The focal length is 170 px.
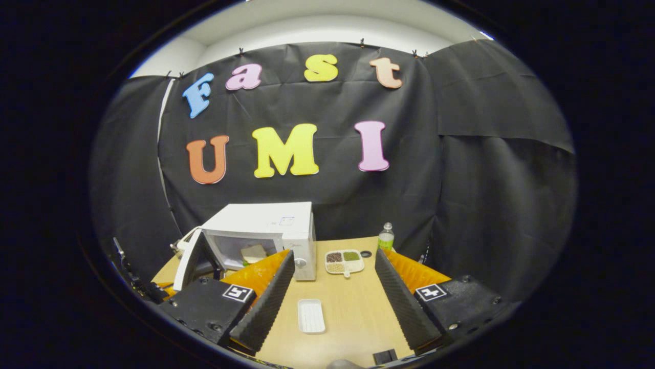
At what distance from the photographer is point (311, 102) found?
771 mm

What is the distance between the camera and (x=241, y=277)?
85 millimetres

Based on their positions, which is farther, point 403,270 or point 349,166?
point 349,166

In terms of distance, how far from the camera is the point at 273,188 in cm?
86.4

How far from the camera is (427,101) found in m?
0.735

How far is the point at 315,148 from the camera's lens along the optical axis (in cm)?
83.5

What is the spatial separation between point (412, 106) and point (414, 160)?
371mm

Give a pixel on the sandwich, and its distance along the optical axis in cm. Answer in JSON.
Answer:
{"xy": [253, 252], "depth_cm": 57.9}

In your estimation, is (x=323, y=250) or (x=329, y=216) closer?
(x=323, y=250)

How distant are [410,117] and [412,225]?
0.751 m

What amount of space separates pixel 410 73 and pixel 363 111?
1.615ft

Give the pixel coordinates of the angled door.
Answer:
(188,259)

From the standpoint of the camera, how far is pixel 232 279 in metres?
0.080

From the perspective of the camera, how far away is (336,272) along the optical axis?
56.0 centimetres

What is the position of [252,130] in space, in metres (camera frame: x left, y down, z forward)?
(0.423, -0.356, 0.775)

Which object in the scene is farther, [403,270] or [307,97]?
[307,97]

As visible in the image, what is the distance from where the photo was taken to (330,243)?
31.37 inches

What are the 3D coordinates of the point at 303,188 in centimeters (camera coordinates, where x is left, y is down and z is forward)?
(14.4, 0.1, 87.1)

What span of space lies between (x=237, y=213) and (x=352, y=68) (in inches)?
41.65

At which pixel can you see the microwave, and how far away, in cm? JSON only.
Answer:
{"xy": [265, 227], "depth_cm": 48.5}
